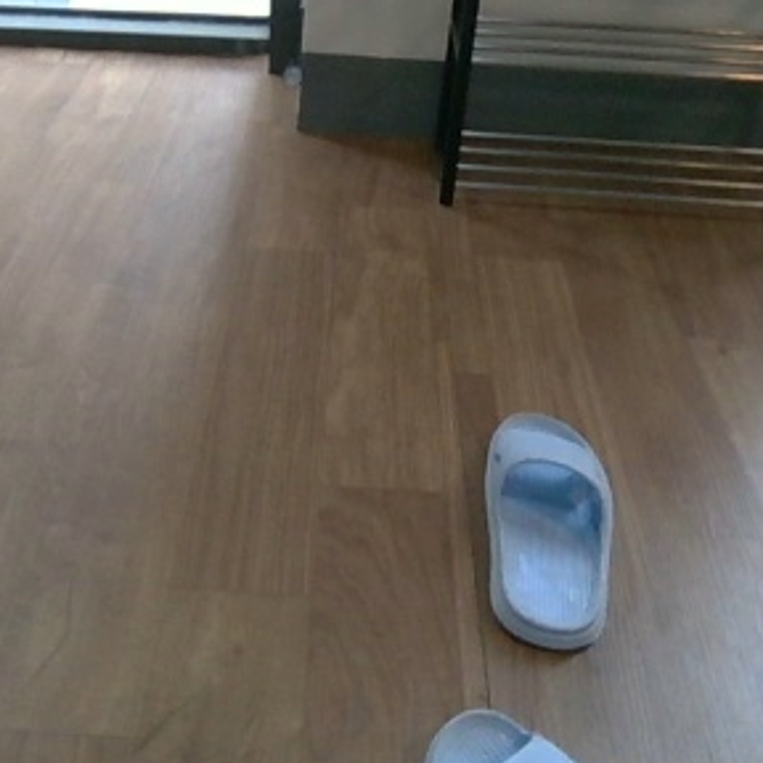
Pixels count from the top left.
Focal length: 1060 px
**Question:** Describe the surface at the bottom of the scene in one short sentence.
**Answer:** It is a brown wood-look plank floor.

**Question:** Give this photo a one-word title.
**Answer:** Footwear

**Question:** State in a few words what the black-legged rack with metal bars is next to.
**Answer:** A wall with a dark lower band

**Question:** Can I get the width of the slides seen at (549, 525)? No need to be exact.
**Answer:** 0.09 metres.

